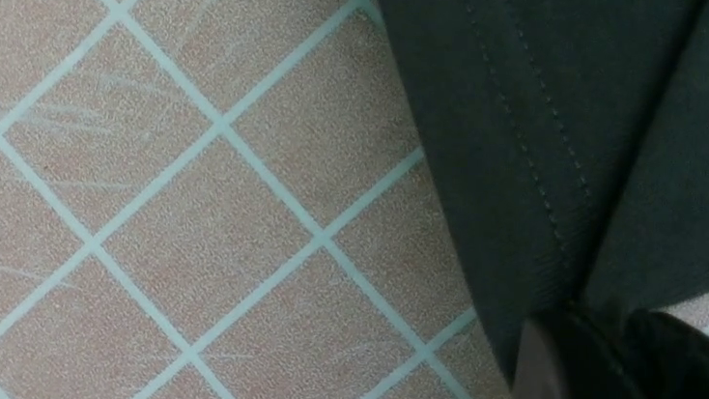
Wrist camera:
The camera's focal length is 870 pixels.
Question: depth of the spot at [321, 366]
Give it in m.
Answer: Roughly 0.229 meters.

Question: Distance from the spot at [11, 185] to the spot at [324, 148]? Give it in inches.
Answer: That's roughly 3.3 inches.

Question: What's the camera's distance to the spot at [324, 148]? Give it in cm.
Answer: I'd say 22.1 centimeters.

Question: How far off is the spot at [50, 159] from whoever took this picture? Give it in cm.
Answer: It's about 22.4 centimeters away.

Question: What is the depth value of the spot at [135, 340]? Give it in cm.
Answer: 23.0 centimeters from the camera.

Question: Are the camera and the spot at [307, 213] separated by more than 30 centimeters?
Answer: no

